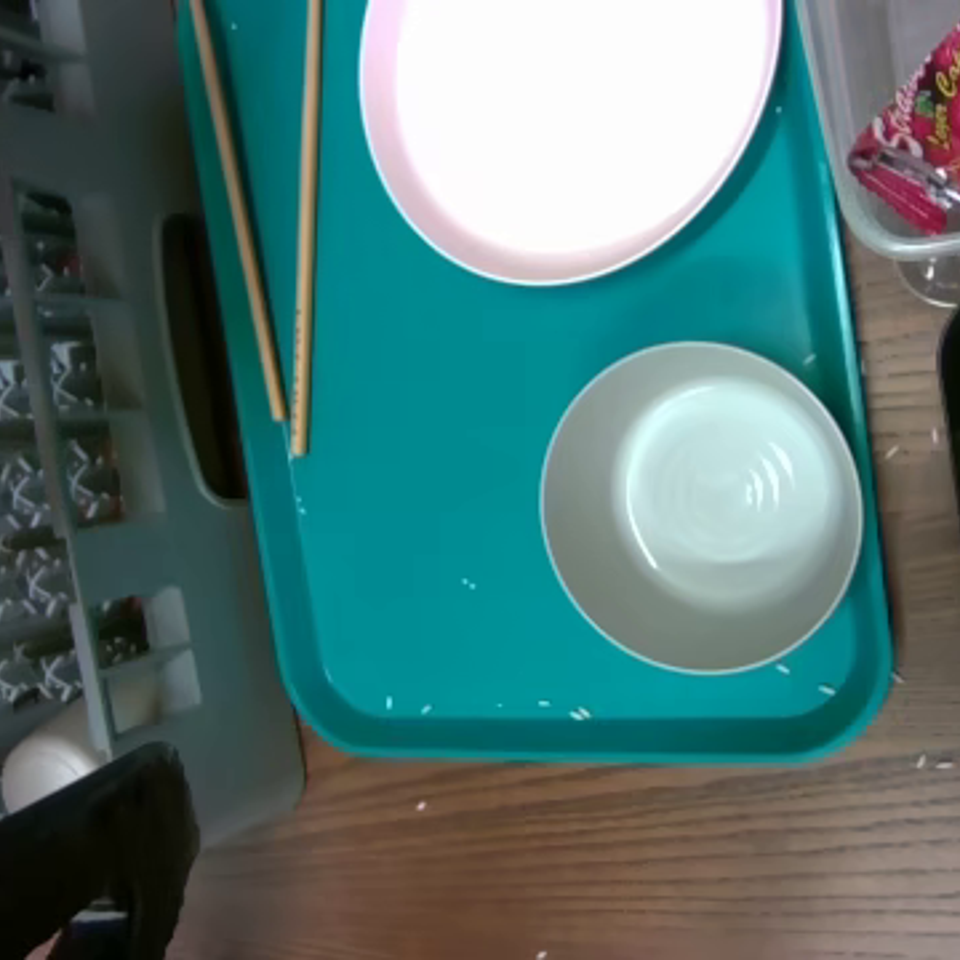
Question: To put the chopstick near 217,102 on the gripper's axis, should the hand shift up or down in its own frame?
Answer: Up.

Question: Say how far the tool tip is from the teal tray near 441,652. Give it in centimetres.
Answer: 33.5 centimetres.

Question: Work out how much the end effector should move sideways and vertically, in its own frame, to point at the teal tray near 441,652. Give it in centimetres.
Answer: Left 8.0 centimetres, down 17.8 centimetres.

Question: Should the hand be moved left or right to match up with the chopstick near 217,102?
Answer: Left.

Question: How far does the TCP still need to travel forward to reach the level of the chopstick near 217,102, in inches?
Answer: 15.2 inches.

